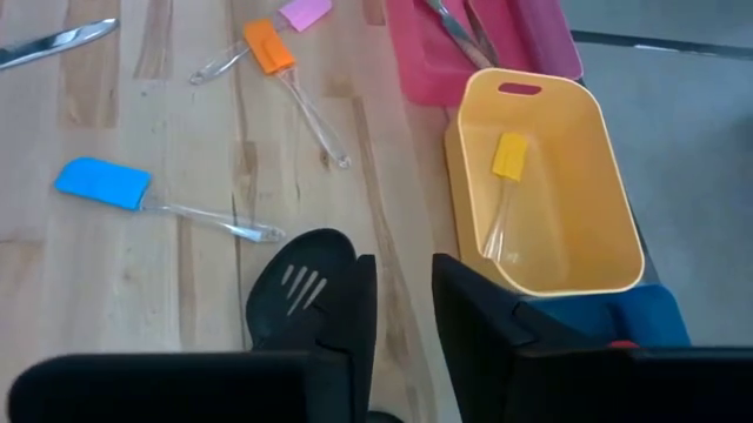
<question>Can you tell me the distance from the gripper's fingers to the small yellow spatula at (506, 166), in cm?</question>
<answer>32.7 cm</answer>
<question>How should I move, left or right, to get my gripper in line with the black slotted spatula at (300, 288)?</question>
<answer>left</answer>
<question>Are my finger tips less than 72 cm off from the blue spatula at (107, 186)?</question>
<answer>yes</answer>
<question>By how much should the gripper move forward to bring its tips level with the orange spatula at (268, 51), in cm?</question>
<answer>30.7 cm</answer>
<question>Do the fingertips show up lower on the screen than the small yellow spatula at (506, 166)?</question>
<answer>yes</answer>
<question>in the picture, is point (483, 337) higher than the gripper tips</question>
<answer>no</answer>
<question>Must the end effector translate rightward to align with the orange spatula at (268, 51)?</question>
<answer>no</answer>
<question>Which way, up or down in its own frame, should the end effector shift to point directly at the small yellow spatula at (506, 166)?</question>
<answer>down</answer>
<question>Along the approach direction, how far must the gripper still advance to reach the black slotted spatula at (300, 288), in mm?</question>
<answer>170 mm</answer>
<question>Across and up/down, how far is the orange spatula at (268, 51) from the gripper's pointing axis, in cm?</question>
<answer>left by 11.4 cm, then up by 7.0 cm</answer>
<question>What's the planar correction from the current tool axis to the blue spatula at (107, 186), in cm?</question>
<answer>left by 21.7 cm, then down by 3.1 cm</answer>
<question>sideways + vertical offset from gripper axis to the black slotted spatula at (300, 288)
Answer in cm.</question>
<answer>left by 7.0 cm, then down by 11.2 cm</answer>
